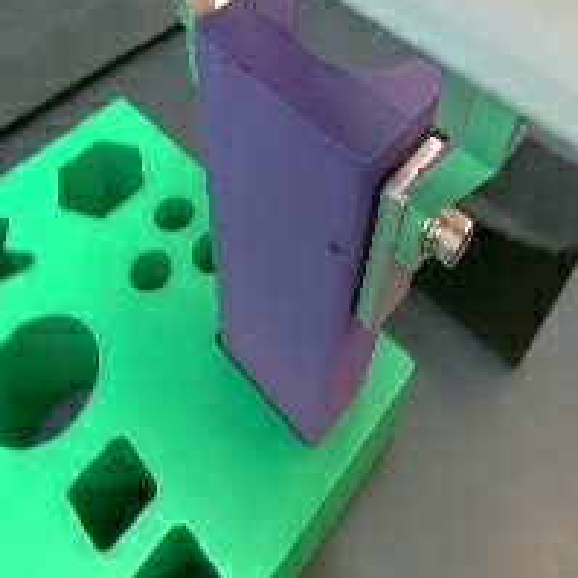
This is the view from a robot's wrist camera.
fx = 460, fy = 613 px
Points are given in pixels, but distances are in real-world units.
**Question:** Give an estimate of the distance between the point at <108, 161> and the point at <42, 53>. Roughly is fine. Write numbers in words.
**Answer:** fourteen centimetres

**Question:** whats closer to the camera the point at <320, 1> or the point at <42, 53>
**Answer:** the point at <42, 53>

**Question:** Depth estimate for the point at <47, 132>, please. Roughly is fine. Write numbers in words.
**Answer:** thirty-six centimetres

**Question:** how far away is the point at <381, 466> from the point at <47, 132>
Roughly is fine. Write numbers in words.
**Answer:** thirty-two centimetres

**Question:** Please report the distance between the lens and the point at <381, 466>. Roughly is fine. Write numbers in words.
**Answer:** twenty-three centimetres

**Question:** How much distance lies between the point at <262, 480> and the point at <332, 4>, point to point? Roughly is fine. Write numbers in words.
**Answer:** forty centimetres

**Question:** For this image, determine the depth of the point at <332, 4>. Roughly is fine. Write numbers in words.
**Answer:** forty-six centimetres

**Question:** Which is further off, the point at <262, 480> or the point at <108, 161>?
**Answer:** the point at <108, 161>

